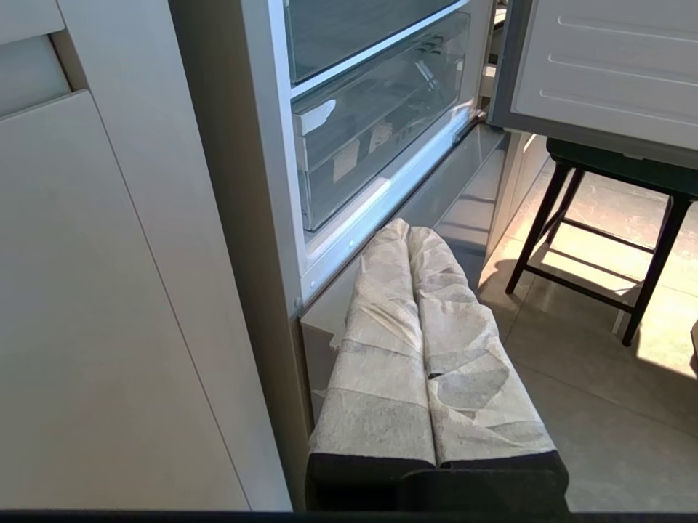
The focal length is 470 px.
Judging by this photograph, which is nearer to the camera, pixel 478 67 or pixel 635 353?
pixel 478 67

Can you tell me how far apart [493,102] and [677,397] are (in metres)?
1.049

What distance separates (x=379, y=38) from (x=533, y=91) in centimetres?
34.9

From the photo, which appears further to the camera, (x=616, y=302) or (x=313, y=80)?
(x=616, y=302)

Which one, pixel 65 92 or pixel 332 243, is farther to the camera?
pixel 332 243

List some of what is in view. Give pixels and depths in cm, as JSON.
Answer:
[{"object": "black stool", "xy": [627, 175], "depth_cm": 115.7}]

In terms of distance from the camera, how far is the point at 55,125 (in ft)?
0.855

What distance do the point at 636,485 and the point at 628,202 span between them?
4.141 ft

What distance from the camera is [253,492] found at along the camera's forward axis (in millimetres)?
625

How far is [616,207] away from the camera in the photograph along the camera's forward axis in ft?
6.390

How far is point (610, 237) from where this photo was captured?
5.379ft

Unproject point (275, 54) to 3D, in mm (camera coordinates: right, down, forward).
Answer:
(-55, -155, 360)

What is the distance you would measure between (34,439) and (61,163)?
182mm

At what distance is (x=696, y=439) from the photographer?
120.6 cm

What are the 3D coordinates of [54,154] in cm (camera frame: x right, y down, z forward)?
(-16.1, -5.9, 26.5)

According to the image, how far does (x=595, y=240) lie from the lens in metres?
1.761

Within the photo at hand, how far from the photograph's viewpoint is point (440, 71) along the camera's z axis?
27.70 inches

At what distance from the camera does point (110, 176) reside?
0.297m
